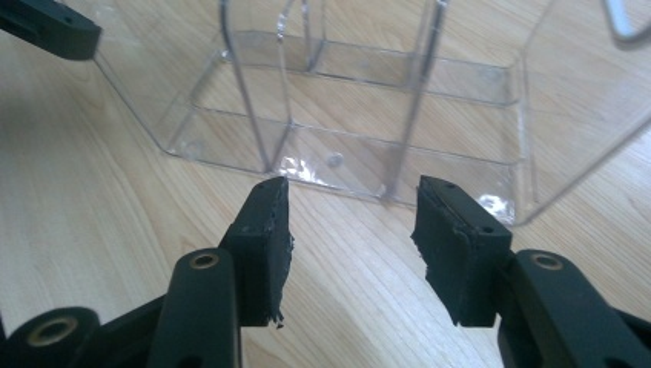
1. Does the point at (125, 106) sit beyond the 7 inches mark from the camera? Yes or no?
yes
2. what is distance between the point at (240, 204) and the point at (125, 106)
about 5.3 inches
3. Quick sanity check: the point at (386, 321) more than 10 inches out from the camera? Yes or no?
no
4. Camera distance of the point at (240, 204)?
about 8.4 inches
